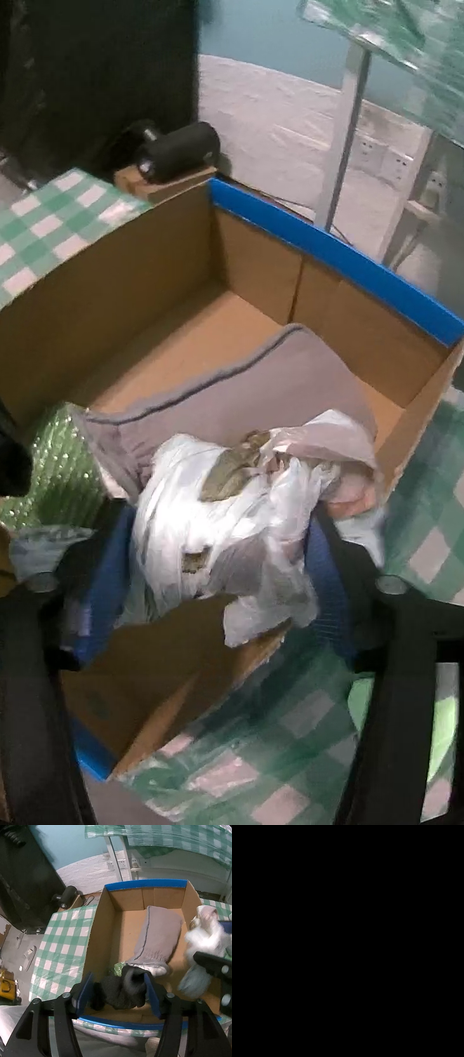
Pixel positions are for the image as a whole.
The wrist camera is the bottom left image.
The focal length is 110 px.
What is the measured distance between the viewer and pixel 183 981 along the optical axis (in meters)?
0.09

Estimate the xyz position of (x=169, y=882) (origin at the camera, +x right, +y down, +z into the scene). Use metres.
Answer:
(0.134, -0.150, 0.225)

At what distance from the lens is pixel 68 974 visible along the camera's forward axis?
305mm

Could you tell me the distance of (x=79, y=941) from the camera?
355mm

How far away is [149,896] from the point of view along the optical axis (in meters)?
0.28

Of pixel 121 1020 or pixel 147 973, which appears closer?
pixel 147 973

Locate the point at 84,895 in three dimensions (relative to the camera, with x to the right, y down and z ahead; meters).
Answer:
(-0.339, -0.485, 1.069)

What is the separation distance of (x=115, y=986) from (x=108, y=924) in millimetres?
209

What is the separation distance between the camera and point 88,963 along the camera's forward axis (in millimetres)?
181

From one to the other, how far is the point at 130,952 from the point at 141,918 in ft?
0.37

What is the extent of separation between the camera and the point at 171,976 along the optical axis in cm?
22.5

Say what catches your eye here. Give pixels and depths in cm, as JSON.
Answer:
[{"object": "green checked tablecloth", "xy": [63, 941], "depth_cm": 36.8}, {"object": "grey cushion", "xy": [156, 941], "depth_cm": 21.7}, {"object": "open cardboard box", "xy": [104, 935], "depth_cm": 25.9}]

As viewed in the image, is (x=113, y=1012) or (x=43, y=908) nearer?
(x=113, y=1012)

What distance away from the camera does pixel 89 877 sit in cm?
86.2

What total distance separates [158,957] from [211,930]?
12.0 cm

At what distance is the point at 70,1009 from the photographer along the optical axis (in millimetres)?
63

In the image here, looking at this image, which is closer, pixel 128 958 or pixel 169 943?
pixel 169 943

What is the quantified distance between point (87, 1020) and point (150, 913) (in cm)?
28.6
